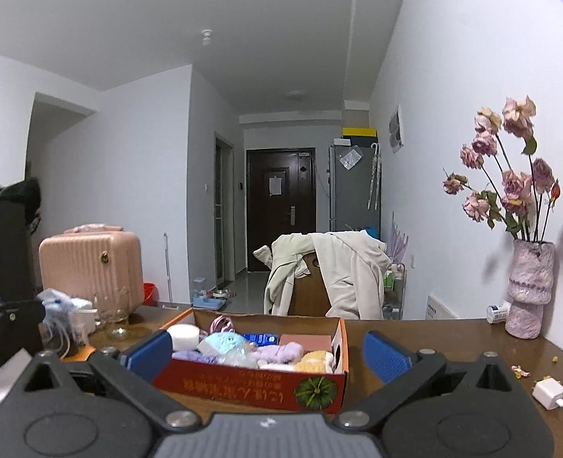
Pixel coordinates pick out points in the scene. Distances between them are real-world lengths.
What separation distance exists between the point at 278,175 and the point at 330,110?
140.0cm

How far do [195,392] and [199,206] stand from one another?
299.3 cm

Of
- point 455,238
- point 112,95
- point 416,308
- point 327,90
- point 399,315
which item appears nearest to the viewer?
point 455,238

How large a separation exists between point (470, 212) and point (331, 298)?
72.0 centimetres

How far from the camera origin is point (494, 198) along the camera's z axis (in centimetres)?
64.7

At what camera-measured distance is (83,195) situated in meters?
3.005

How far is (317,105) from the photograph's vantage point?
166.12 inches

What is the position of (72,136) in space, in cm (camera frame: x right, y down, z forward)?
(-268.9, -130.6, 300.8)

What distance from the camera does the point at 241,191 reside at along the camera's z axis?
4837 millimetres

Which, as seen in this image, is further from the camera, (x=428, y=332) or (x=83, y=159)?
(x=83, y=159)

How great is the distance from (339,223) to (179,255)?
1.725 meters

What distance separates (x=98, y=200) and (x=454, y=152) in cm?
345.2

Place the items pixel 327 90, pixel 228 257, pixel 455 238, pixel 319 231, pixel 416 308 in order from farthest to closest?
pixel 319 231 > pixel 228 257 > pixel 327 90 > pixel 416 308 > pixel 455 238

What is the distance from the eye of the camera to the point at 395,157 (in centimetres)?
234.2

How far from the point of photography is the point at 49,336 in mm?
513

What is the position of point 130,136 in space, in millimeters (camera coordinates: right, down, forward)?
(-1670, -1089, 2894)

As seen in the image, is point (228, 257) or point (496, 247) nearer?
point (496, 247)

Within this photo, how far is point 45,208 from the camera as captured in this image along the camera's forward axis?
3104 millimetres

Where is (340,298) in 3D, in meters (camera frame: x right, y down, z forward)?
(0.246, 0.284, 1.178)

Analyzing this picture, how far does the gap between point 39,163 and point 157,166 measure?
2.186 metres

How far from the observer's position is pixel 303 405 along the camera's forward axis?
349 millimetres

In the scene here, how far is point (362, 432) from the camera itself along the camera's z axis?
0.048m

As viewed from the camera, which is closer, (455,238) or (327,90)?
(455,238)
